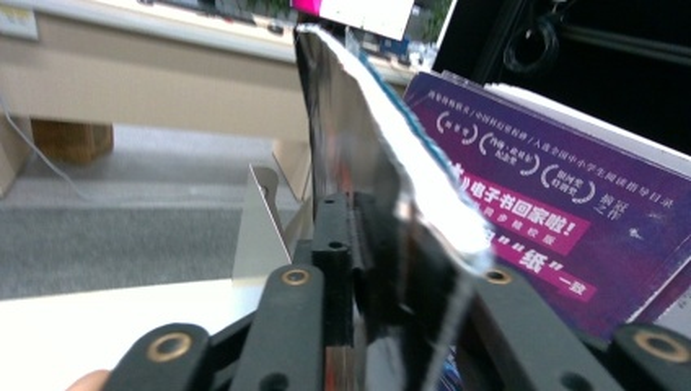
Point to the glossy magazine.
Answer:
(383, 181)

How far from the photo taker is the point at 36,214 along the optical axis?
1250 mm

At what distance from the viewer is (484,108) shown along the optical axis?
231mm

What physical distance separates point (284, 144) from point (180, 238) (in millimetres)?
843

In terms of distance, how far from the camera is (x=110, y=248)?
1214mm

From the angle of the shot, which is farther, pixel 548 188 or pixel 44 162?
pixel 44 162

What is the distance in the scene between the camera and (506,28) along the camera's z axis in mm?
1213

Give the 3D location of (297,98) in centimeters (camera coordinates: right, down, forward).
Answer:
(-20.3, -41.3, 150.2)

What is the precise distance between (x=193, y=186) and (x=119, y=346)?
4.871ft

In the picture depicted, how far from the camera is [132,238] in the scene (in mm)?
1283

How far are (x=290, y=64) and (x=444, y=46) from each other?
1.945ft

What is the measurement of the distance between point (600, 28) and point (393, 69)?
0.806 m

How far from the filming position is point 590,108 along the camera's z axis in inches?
42.56

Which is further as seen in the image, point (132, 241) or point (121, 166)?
point (121, 166)

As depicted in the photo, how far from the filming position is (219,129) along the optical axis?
4.751 ft

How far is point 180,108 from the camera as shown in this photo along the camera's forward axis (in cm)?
134.2

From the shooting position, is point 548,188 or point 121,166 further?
point 121,166

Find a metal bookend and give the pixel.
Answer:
[255, 220]

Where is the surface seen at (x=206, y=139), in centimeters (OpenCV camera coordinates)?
(-83.2, -33.9, 211.2)
